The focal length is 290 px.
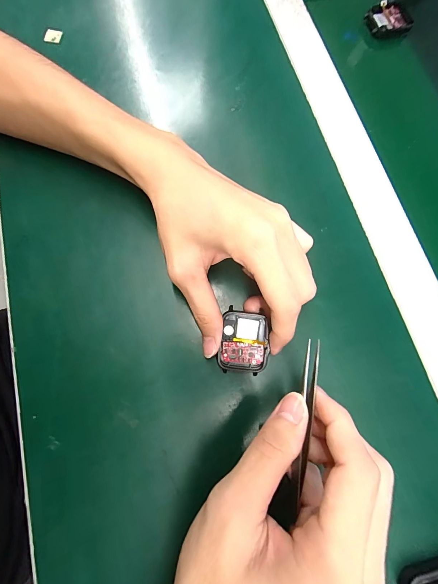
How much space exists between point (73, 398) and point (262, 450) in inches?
5.55

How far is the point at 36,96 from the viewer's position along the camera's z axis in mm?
200

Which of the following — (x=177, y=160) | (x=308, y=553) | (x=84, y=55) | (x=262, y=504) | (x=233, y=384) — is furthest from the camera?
(x=84, y=55)

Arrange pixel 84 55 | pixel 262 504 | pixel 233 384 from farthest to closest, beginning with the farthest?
pixel 84 55 → pixel 233 384 → pixel 262 504

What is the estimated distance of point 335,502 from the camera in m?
0.14

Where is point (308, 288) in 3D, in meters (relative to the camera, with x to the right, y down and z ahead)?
(0.060, -0.003, 0.194)

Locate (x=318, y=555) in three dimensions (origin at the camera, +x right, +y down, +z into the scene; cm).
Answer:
(4.1, 10.8, 12.6)

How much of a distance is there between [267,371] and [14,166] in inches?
11.00

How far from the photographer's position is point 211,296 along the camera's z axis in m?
0.20

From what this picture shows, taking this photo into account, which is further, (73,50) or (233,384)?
(73,50)

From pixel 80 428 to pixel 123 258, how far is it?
5.04 inches

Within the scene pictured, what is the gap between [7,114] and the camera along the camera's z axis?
216mm

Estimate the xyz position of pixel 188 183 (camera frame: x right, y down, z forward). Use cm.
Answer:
(-2.1, -7.5, 19.2)

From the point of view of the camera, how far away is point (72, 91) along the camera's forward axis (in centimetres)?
20.2

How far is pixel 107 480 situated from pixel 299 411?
5.48 inches

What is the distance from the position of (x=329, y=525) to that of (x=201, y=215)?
0.561ft

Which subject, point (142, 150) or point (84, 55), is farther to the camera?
point (84, 55)

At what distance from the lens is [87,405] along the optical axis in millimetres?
211

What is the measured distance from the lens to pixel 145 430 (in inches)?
8.21

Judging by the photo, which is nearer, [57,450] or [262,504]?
[262,504]

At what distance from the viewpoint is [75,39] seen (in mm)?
276

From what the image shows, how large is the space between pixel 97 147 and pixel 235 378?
199 millimetres

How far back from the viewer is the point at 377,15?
29.1 cm
